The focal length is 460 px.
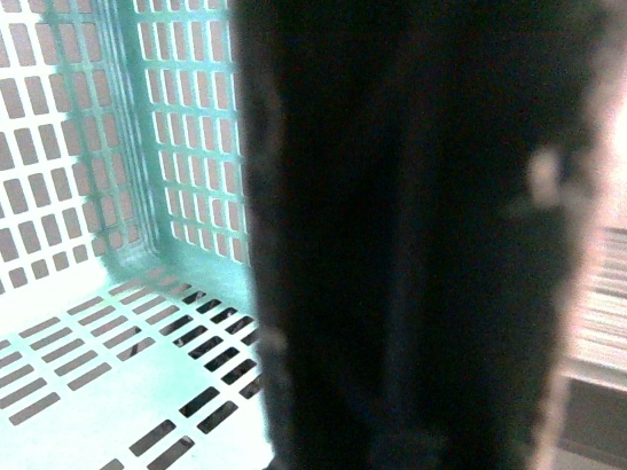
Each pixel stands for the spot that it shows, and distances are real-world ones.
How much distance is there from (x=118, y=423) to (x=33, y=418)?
0.04m

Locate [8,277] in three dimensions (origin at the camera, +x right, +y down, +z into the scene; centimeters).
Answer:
(-18.3, 2.6, 27.3)

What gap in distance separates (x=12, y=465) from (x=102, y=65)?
22.6cm

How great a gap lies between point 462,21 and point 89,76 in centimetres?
27.5

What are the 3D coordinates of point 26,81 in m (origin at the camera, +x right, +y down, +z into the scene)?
(-0.160, -0.086, 0.258)

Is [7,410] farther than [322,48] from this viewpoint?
Yes

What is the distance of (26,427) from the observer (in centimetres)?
22.1

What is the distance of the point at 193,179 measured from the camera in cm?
30.1

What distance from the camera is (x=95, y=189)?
1.004 ft

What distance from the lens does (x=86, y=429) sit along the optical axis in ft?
0.72

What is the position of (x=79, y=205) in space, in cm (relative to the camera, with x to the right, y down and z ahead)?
(-15.3, -1.9, 30.0)

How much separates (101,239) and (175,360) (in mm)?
115

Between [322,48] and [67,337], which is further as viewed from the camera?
[67,337]

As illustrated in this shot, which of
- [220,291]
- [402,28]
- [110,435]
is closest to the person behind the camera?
[402,28]

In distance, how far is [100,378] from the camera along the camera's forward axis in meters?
0.24

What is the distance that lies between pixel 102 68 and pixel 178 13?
6.4cm

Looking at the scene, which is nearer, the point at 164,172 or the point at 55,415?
the point at 55,415

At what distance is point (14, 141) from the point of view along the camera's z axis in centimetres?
26.0

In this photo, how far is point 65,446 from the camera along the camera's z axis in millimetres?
212

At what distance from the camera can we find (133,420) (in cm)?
22.3

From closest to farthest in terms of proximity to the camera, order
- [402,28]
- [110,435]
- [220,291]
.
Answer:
[402,28] → [110,435] → [220,291]

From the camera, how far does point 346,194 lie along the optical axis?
0.267 ft

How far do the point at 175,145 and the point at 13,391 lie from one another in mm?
169
